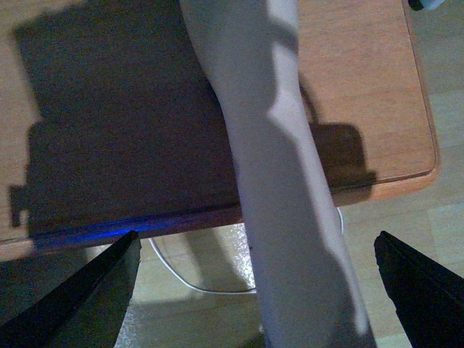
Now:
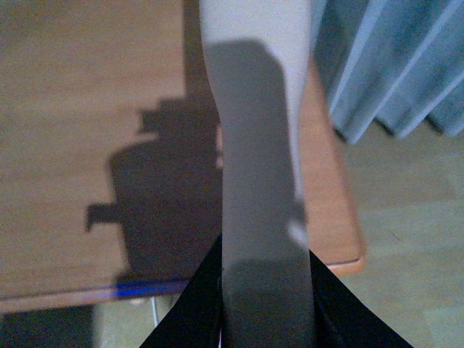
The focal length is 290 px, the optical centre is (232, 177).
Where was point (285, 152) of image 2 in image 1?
moved
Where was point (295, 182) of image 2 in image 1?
moved
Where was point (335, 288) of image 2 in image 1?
on the gripper
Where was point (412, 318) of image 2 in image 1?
[416, 202]
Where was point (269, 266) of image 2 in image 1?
moved
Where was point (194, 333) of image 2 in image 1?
on the gripper
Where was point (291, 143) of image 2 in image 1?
moved
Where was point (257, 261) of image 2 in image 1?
moved
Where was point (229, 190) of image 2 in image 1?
moved
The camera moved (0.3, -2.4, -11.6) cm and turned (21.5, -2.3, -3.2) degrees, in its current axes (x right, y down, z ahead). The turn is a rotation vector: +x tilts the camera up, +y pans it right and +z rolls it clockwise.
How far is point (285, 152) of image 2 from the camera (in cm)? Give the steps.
Same point in image 1: it moved, so can't triangulate
Estimated depth ~ 8.2 cm
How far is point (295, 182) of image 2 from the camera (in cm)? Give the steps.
Same point in image 1: it moved, so can't triangulate
Estimated depth ~ 8.1 cm
